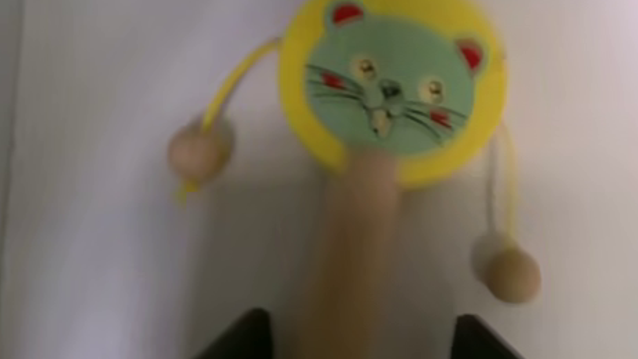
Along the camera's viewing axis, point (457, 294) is 103 mm out.
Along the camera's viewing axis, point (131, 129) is 110 mm out.
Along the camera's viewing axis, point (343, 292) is 98 mm out.
